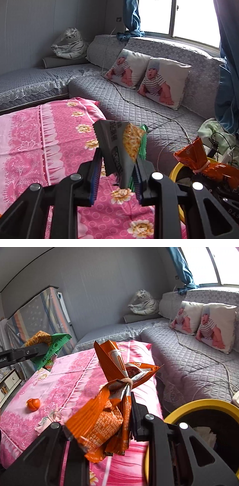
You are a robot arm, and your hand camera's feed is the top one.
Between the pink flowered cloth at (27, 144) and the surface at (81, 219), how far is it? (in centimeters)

27.8

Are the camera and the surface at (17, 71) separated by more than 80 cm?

yep

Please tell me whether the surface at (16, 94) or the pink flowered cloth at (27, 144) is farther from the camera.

surface at (16, 94)

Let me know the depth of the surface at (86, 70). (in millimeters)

1520

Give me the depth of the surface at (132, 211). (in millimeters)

226

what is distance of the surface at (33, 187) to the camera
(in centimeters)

6.2

